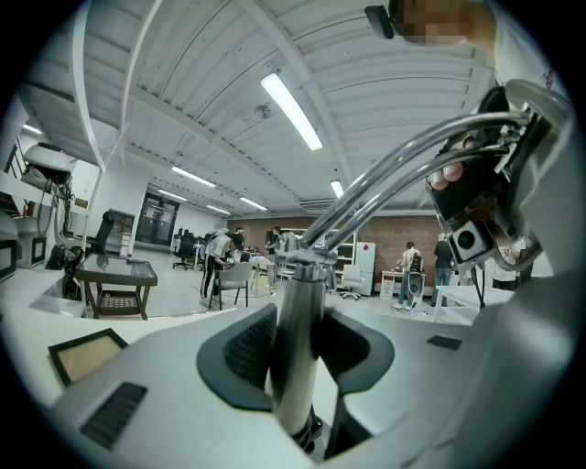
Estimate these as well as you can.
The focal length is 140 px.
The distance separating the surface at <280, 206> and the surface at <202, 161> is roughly 298 centimetres.
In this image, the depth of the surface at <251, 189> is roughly 436 centimetres.
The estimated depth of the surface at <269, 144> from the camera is 231 centimetres.
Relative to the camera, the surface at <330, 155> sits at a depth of 243 centimetres.
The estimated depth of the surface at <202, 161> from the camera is 291 centimetres.
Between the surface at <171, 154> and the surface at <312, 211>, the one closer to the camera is the surface at <171, 154>.
